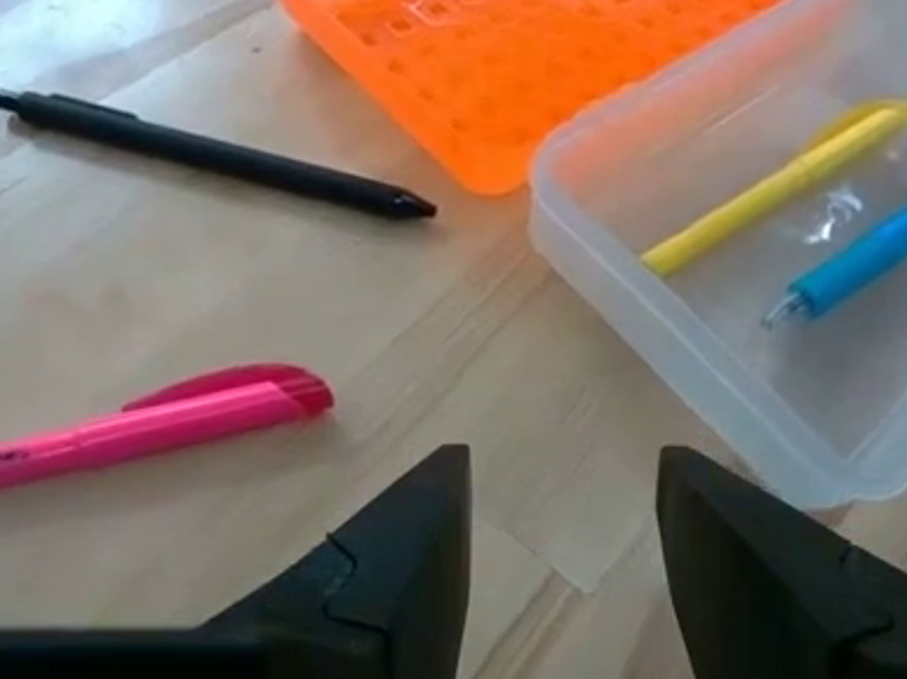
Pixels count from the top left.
(1) If you reflected this image in a mirror held along its bottom edge, would the reflection show the yellow pen at (778, 184) to the right or left of the black pen at (207, 153)?
Solution: Right.
(2) Which of the yellow pen at (778, 184) or the black pen at (207, 153) would come nearer the other if slid leftward in the camera's view?
Solution: The yellow pen.
(3) If you read the photo like a line of Hebrew text, does the blue pen at (903, 231) come before or after the middle?
Solution: Before.
